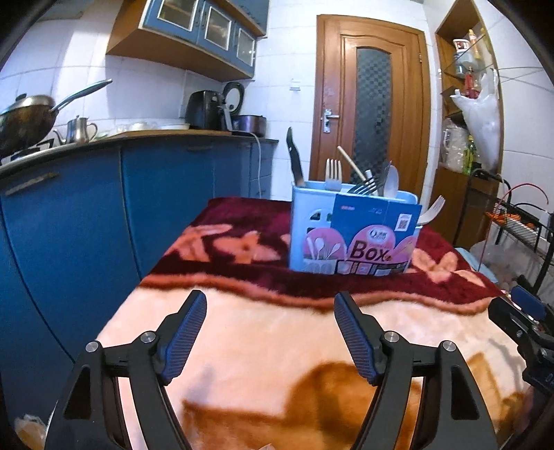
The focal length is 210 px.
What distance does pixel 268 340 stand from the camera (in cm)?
17.0

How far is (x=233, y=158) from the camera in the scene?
3.429ft

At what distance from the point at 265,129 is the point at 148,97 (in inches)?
35.78

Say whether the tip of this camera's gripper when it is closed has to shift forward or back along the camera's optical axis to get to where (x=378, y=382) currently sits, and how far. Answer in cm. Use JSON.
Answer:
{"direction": "back", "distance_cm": 7.4}

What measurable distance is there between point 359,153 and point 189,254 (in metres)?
1.401

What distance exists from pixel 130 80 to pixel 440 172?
6.224 feet

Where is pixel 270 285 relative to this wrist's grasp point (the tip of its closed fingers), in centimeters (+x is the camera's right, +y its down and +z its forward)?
(-0.2, 2.1, 11.2)

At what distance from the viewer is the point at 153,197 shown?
61.8 cm

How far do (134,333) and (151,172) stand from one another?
0.580 meters

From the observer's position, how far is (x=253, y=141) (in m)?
1.190

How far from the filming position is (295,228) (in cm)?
26.1

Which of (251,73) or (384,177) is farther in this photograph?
(251,73)

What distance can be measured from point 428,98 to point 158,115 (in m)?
1.815

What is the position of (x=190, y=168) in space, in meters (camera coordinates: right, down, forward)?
(-0.318, -0.265, 0.758)

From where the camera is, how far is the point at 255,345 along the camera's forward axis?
0.164 meters

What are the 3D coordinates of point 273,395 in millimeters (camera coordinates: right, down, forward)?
(1, 113, 122)

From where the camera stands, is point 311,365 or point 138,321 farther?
point 138,321

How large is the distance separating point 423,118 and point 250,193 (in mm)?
1361

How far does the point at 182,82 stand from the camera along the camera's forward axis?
1.067 meters

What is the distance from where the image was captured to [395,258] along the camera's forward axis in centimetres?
25.6

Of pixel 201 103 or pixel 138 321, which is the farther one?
pixel 201 103

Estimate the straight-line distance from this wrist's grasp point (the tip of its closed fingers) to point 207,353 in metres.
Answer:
0.083

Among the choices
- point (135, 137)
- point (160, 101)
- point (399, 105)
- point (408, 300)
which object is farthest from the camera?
point (399, 105)

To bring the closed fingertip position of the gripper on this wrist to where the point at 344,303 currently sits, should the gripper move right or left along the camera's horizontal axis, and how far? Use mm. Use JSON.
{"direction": "right", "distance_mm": 37}

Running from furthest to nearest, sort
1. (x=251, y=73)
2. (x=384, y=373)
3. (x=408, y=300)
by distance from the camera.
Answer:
(x=251, y=73) → (x=408, y=300) → (x=384, y=373)

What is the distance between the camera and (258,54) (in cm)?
125.3

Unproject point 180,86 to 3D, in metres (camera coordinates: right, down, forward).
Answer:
(-0.608, -0.995, 1.057)
